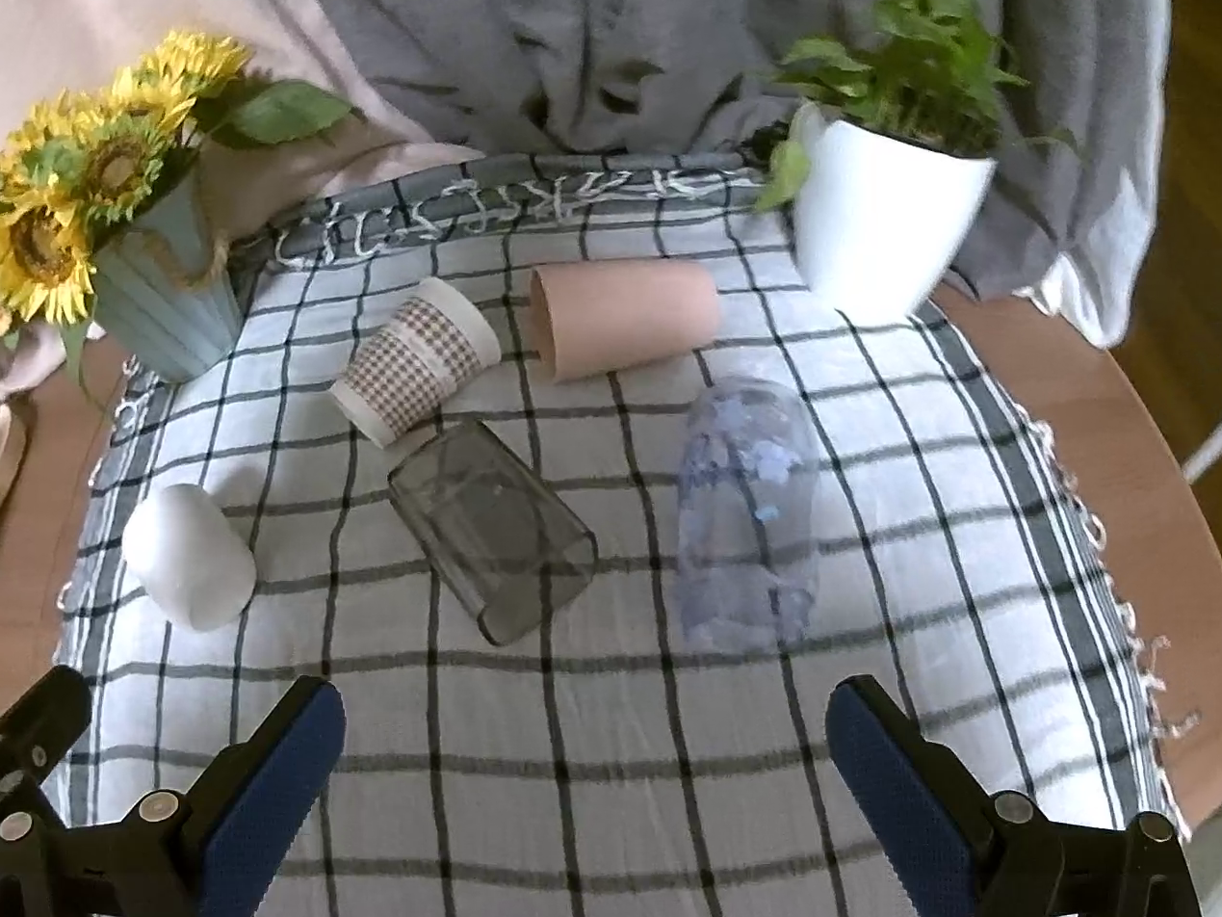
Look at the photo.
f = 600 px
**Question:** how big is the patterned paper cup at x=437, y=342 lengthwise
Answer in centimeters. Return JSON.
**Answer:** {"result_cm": 9.7}

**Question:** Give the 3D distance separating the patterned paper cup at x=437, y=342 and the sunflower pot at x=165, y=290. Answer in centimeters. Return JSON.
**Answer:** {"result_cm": 23.4}

